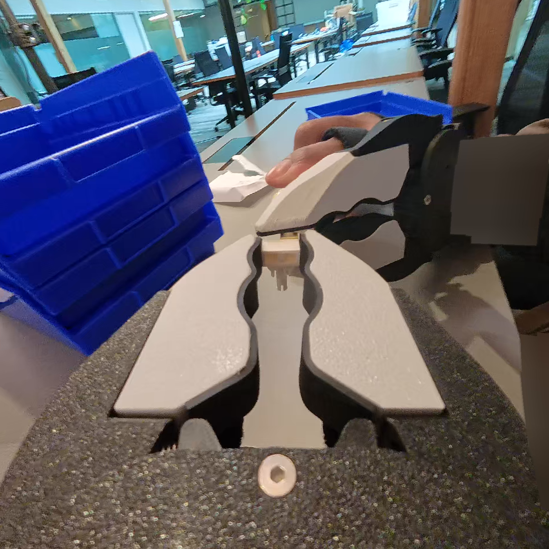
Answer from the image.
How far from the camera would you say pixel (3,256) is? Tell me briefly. 21.7 cm from the camera.
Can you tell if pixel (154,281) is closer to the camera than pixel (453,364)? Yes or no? no
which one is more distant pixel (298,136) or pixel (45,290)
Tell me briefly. Probably pixel (45,290).
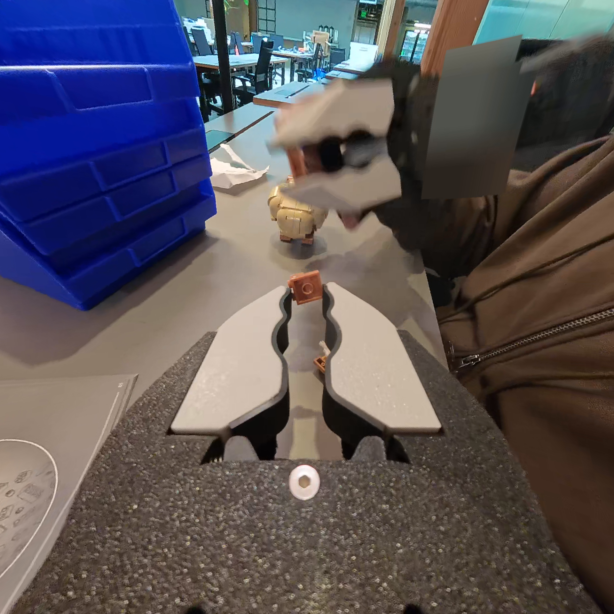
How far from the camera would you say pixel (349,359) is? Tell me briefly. 8.2 cm from the camera.
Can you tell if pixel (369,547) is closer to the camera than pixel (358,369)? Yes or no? yes
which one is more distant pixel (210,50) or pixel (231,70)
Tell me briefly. Probably pixel (210,50).
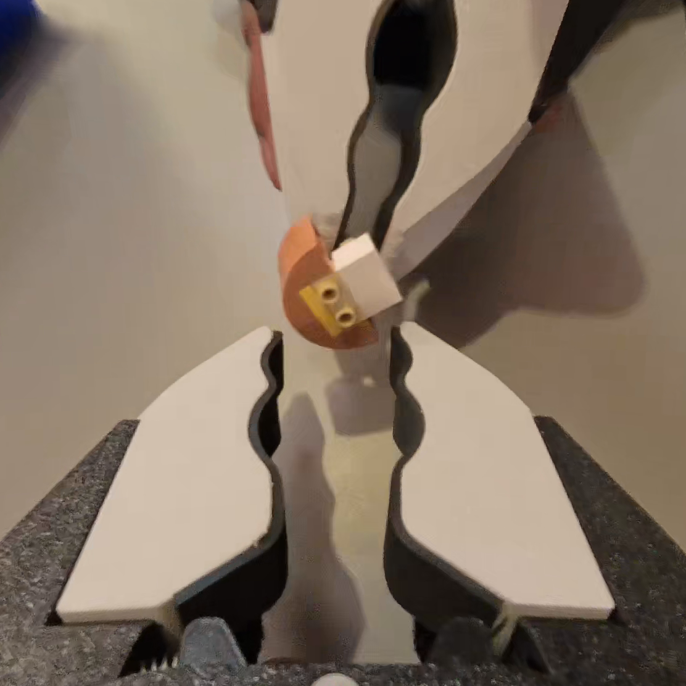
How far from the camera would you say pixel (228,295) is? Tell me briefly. 19.1 cm from the camera.
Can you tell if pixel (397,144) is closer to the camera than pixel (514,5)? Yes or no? no
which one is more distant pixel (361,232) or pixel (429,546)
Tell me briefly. Probably pixel (361,232).
